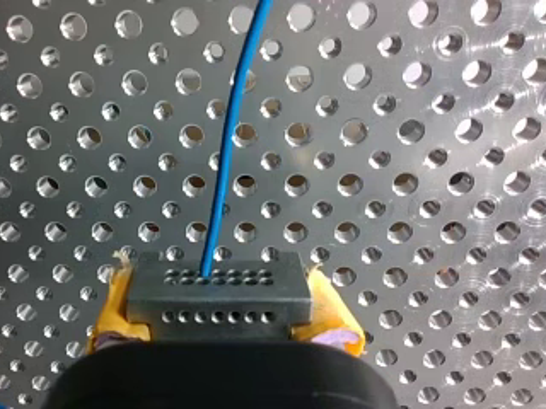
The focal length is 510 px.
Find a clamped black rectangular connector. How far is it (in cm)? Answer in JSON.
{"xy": [244, 304], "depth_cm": 12.7}
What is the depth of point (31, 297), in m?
0.23
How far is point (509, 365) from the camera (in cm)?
22.3
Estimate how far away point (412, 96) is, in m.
0.18
